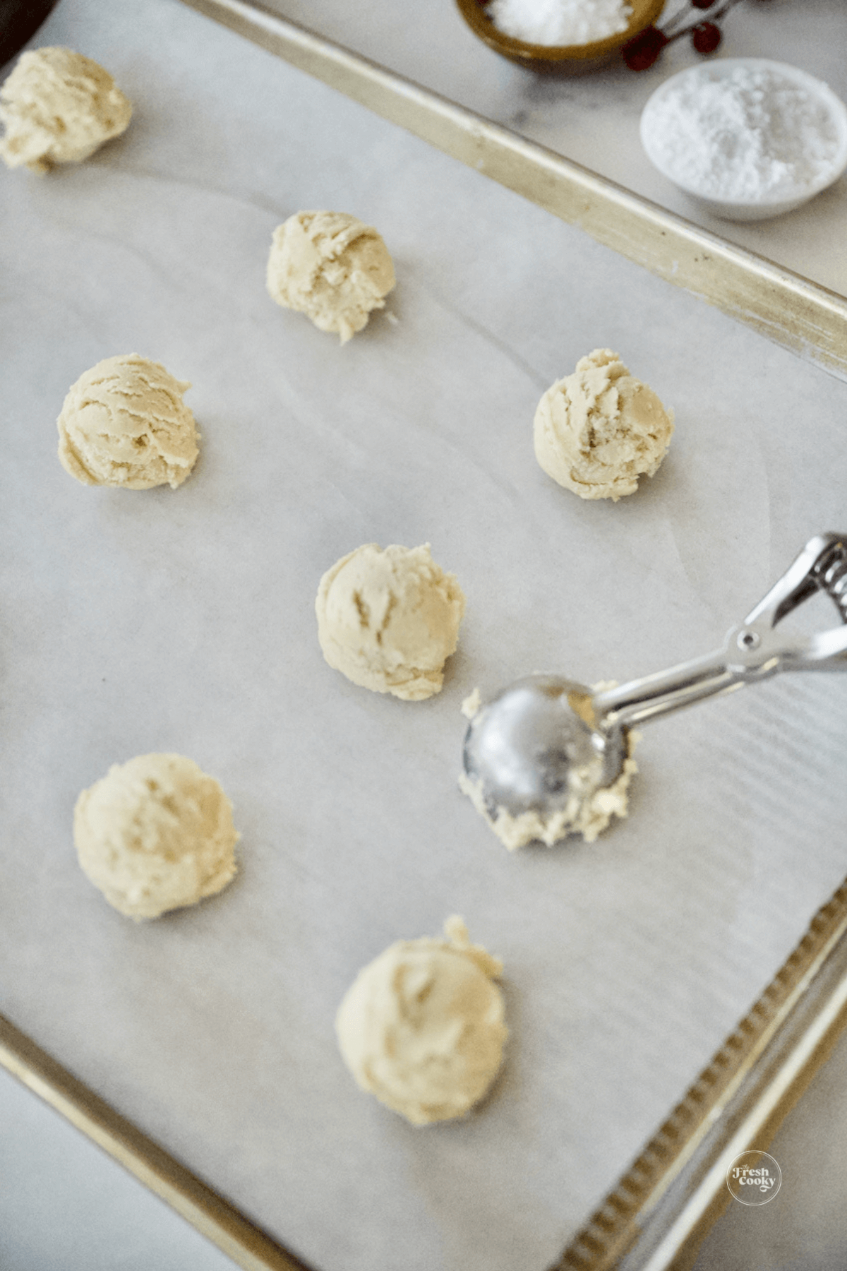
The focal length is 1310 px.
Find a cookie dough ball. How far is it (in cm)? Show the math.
Pixel: (424, 1026)
Edge pixels: (406, 1118), (449, 919)
Apparent size = √((449 - 406)² + (1118 - 919)²) = 204 px
Physical size ≈ 4.7 cm
Distance = focal length · physical size / apparent size = 1310 · 4.7 / 204 = 30.2 cm
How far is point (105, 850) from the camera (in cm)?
33.0
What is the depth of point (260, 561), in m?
0.388
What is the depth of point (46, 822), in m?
0.353
